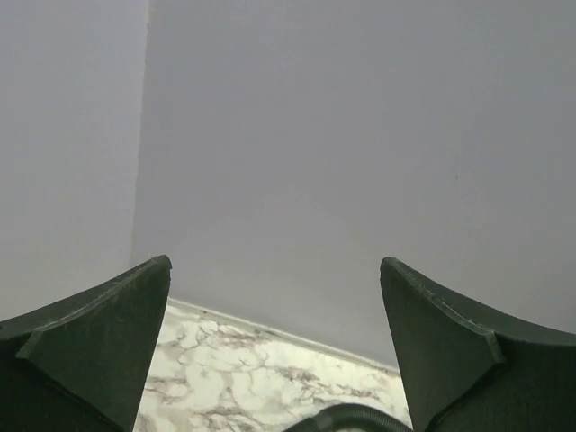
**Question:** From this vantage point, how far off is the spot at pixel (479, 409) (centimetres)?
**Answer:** 7.3cm

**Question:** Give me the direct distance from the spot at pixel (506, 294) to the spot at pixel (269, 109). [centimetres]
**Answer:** 62.4cm

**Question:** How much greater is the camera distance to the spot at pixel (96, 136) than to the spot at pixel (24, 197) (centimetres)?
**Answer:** 10.8cm

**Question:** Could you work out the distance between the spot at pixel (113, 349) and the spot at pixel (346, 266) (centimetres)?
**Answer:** 67.8cm

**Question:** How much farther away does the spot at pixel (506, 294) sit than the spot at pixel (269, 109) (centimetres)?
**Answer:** 13.9cm

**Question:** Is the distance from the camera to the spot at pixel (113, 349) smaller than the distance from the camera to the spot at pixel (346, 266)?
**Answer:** Yes

